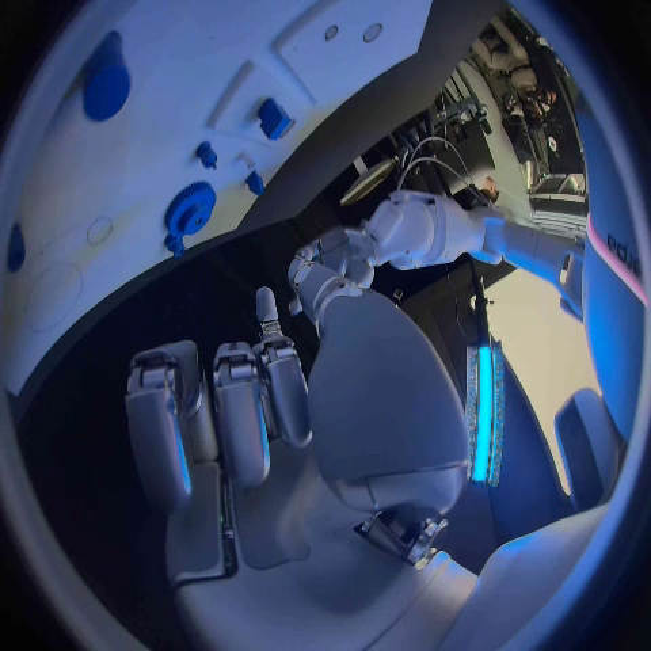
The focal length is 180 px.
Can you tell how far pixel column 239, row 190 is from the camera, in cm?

22.1 centimetres

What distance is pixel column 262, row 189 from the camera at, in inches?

8.9 inches

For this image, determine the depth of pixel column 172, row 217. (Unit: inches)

5.4 inches

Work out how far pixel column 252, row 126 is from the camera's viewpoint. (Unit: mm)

125 millimetres

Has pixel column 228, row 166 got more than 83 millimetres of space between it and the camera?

yes

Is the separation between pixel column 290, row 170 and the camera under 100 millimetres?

no

